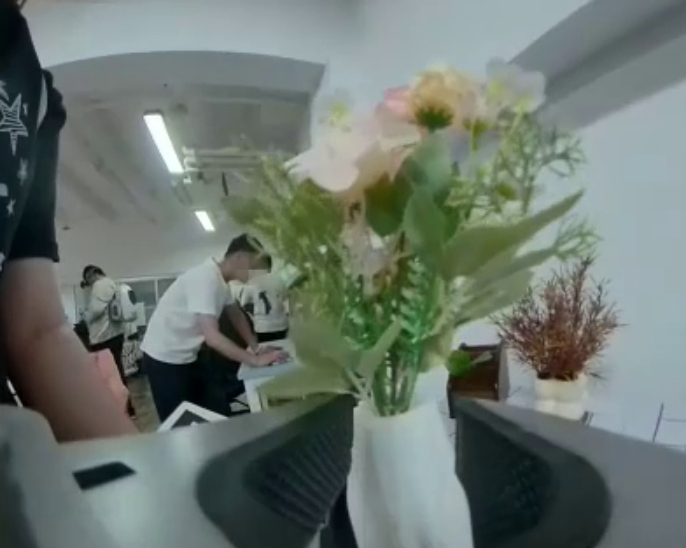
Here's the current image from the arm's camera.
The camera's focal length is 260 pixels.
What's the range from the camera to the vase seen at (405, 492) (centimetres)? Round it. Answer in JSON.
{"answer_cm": 12}
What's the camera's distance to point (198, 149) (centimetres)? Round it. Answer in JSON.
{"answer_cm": 285}
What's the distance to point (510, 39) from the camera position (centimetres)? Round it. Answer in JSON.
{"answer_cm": 37}
